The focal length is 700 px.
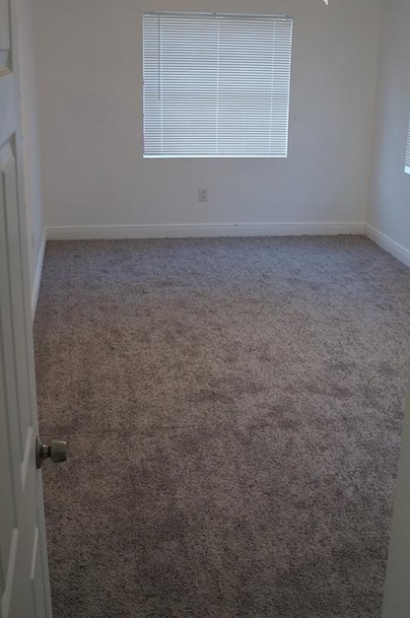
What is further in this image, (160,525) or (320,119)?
(320,119)

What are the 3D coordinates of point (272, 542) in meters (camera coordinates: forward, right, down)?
(2.63, 0.25, 0.87)

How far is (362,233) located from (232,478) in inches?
162

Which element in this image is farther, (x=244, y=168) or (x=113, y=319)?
(x=244, y=168)

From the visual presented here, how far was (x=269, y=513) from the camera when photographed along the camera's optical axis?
2782 millimetres

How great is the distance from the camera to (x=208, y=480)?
2976 mm

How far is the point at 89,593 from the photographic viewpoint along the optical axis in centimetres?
241

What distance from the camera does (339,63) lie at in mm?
6053

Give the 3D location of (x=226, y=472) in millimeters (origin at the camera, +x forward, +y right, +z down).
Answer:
(3031, 93, 699)

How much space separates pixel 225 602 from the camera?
2.38 metres

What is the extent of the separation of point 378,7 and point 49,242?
354 cm

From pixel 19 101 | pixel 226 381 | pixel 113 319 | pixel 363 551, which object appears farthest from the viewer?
pixel 113 319

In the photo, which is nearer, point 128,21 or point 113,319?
point 113,319

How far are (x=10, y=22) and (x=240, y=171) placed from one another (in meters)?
5.02

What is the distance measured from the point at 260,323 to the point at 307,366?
655mm

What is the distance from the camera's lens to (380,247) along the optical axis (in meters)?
6.17

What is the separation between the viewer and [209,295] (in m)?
5.04

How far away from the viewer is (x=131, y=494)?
114 inches

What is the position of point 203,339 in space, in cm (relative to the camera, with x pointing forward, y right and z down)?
(432, -1, 19)

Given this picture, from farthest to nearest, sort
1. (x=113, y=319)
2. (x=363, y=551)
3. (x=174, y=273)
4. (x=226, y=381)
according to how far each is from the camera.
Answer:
(x=174, y=273) → (x=113, y=319) → (x=226, y=381) → (x=363, y=551)

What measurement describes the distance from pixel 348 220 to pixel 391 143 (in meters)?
0.91

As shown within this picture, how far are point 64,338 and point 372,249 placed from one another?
303 cm

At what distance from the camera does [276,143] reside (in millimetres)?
6262
